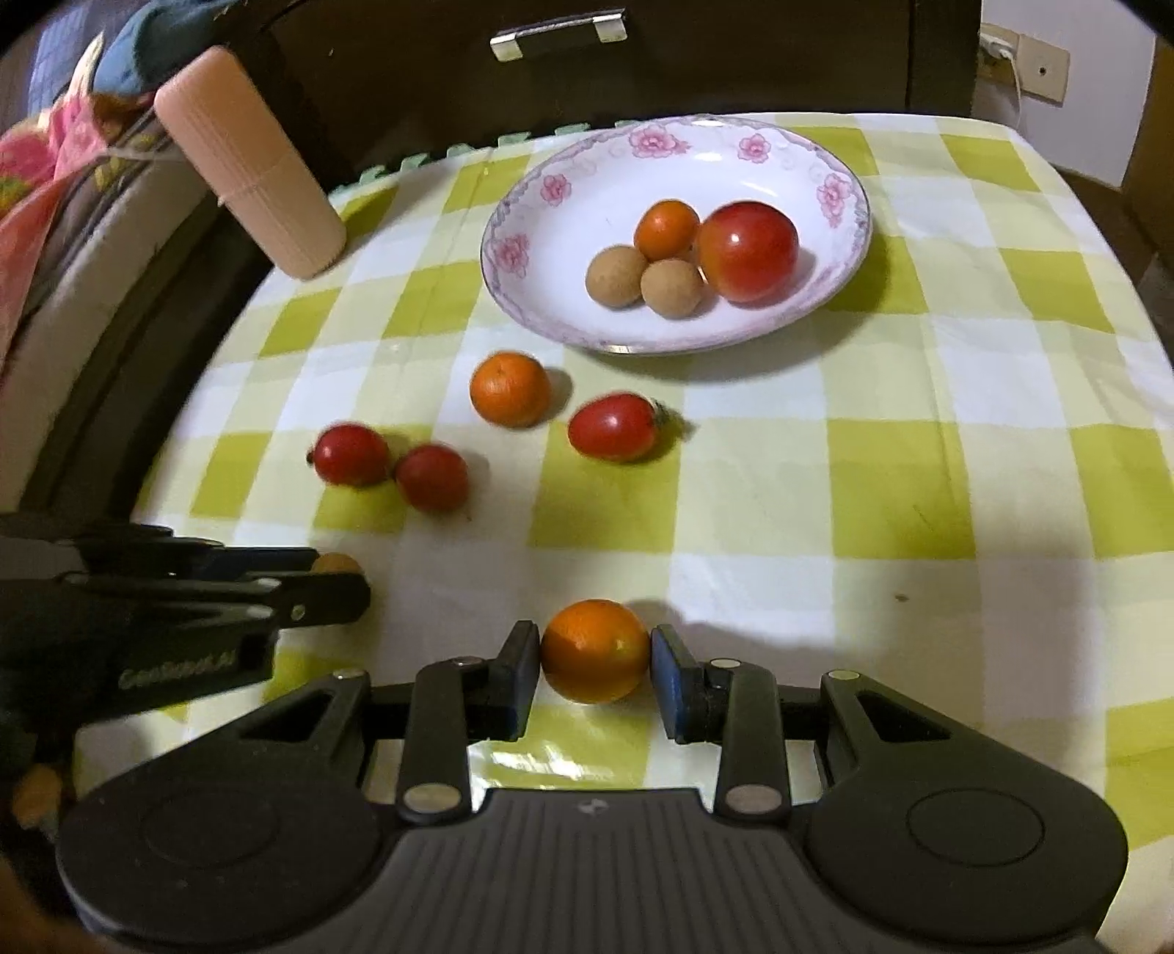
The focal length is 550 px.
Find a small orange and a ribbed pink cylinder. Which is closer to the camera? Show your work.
Small orange: at (596, 649), depth ≈ 13.2 cm
Ribbed pink cylinder: at (249, 161), depth ≈ 23.2 cm
Depths: 13.2 < 23.2
Closer: small orange
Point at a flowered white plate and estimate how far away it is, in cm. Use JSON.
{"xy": [573, 213], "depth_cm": 26.6}
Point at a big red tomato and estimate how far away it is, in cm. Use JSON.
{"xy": [748, 251], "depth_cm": 18.9}
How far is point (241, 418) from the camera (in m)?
0.284
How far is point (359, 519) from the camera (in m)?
0.230
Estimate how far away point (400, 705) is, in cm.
8.6
